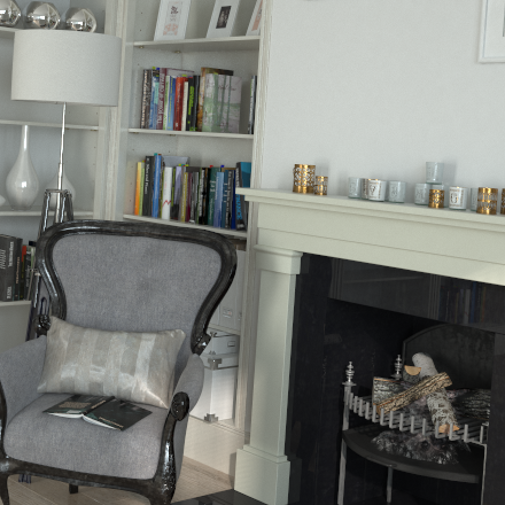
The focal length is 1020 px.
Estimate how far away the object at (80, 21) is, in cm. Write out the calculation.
Opposite edges: (62, 19), (96, 22)
Actual size ≈ 16.2 cm
Size in the image = √((96 - 62)² + (22 - 19)²) = 34 px
Depth = focal length · actual size / size in the image = 1020 · 16.2 / 34 = 486.0 cm
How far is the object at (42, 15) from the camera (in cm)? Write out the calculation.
Opposite edges: (23, 16), (60, 16)
Actual size ≈ 16.8 cm
Size in the image = 60 - 23 = 37 px
Depth = focal length · actual size / size in the image = 1020 · 16.8 / 37 = 463.1 cm
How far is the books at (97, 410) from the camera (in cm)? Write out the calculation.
Opposite edges: (44, 412), (150, 412)
Actual size ≈ 35.7 cm
Size in the image = 150 - 44 = 106 px
Depth = focal length · actual size / size in the image = 1020 · 35.7 / 106 = 343.5 cm
